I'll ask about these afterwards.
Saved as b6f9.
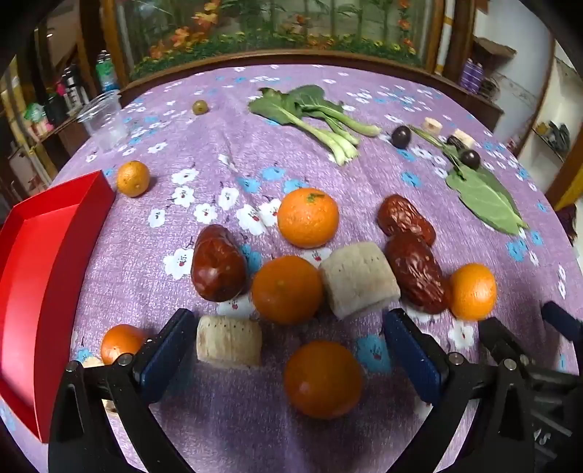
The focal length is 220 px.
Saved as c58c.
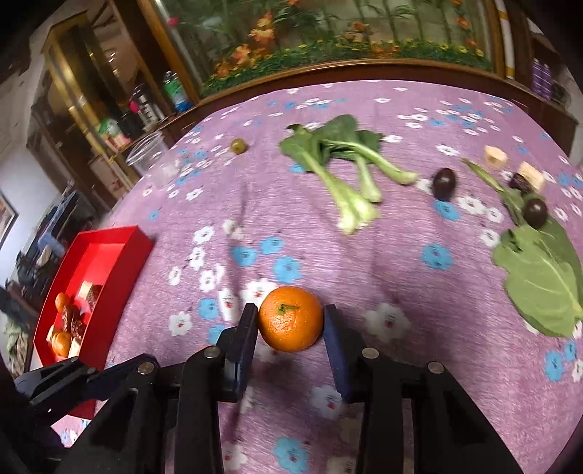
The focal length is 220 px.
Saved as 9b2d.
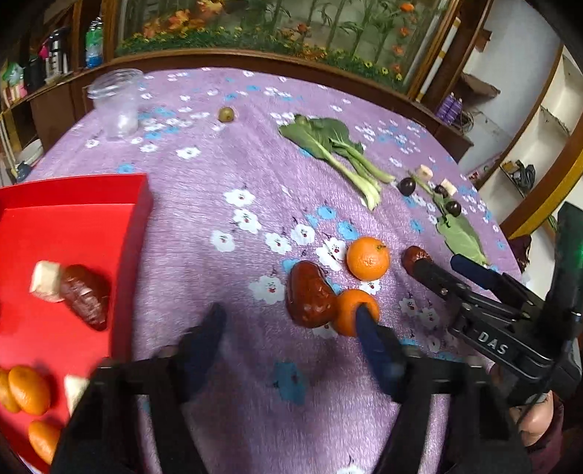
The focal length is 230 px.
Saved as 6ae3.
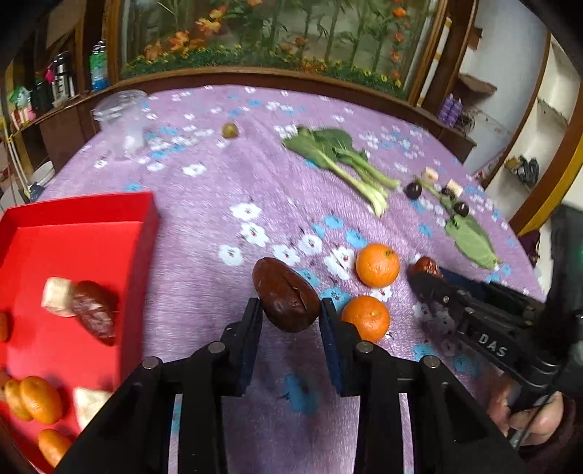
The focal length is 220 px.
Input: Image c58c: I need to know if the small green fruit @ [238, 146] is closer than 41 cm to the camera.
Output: yes
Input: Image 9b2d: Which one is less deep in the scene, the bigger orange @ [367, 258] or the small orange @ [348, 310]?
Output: the small orange
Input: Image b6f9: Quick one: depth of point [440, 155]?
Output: approx. 21.4 cm
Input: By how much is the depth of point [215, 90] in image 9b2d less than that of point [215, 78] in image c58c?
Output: 66.0 cm
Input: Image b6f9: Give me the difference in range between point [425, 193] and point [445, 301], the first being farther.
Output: approx. 7.4 cm
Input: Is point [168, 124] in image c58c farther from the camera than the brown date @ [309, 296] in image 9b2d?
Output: yes
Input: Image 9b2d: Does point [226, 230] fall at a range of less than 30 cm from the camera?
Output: yes
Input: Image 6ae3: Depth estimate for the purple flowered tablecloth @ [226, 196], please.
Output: approx. 21.4 cm
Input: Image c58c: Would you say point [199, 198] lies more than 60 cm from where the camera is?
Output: no
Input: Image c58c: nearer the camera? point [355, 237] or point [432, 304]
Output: point [432, 304]
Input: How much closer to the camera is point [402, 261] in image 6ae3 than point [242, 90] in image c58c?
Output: 80.9 cm
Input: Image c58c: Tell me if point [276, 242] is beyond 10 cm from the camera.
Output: yes
